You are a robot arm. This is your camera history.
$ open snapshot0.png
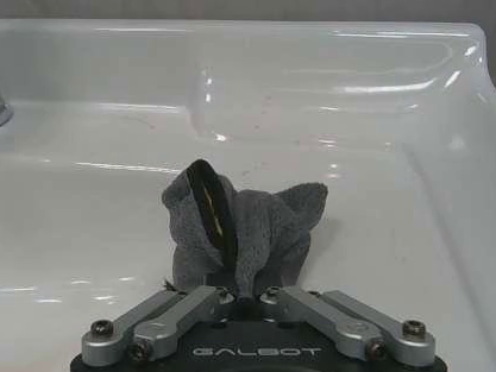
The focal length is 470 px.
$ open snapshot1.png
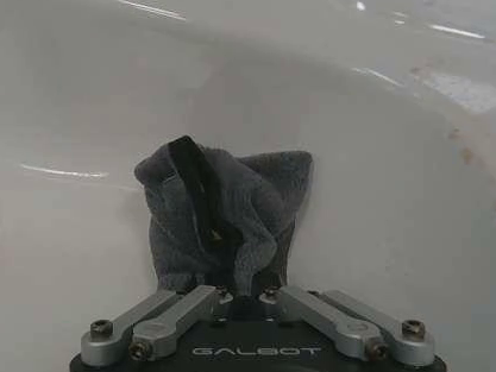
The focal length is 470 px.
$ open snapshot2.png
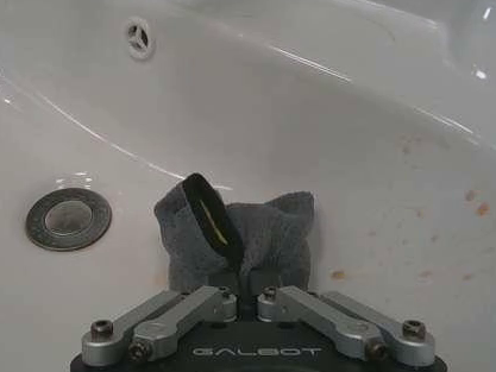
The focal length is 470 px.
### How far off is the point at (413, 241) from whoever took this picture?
233 mm

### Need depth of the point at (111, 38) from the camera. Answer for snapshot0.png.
377 mm

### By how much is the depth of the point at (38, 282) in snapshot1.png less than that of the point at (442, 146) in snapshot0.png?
82 mm

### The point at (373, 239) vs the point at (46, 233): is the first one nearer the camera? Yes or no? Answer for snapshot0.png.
yes

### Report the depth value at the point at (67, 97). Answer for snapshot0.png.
404 mm

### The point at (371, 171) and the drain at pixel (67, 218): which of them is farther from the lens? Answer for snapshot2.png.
the drain at pixel (67, 218)

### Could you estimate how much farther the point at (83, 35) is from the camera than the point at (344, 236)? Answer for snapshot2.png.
74 mm

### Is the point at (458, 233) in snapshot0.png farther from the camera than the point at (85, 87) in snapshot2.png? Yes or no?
no

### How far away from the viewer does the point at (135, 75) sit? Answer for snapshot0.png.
389 mm

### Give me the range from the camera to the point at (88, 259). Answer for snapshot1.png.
250 mm

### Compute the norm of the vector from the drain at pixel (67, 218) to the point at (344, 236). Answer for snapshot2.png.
194 mm

